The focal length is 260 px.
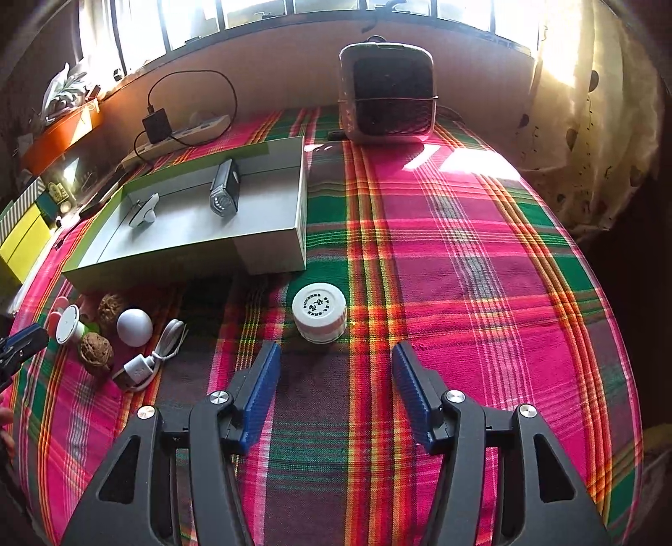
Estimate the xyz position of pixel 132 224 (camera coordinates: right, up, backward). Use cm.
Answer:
(-21.5, 6.1, -21.0)

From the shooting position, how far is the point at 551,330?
0.12m

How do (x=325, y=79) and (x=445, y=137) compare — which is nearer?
(x=445, y=137)

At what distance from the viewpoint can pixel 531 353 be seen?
11.4 cm

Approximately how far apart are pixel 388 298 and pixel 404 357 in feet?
0.17

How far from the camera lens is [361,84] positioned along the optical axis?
216 millimetres

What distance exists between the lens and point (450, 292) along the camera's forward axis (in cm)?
14.6

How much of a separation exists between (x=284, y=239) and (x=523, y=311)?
0.504 ft

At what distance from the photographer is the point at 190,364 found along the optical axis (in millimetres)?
128

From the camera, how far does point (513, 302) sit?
0.448ft

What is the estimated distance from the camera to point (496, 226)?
182mm

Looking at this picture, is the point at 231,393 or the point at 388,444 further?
the point at 388,444

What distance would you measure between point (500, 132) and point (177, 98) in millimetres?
745

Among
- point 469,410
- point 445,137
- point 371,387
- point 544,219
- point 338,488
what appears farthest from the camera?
point 445,137

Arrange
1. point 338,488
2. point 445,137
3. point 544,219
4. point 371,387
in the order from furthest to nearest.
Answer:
1. point 445,137
2. point 544,219
3. point 371,387
4. point 338,488

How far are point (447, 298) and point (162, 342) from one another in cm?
17.1

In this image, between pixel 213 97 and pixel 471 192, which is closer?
pixel 471 192

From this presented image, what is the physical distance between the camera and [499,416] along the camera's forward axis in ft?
0.21

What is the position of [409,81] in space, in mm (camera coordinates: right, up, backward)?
(83, 221, -213)

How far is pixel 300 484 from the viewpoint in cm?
8.9

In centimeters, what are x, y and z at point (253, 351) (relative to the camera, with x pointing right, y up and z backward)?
(-4.4, -3.8, -13.2)

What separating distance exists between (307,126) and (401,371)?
38.6 cm

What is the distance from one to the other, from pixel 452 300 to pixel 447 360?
0.127 ft
